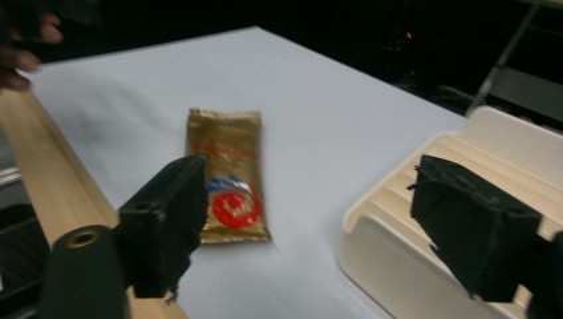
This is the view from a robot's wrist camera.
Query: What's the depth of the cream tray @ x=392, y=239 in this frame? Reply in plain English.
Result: Maybe 177mm.
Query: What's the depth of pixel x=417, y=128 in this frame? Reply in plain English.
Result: Maybe 442mm.
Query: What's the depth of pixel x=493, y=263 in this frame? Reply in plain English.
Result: Maybe 64mm.
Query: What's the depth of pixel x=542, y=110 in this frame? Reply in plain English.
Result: Maybe 1447mm.
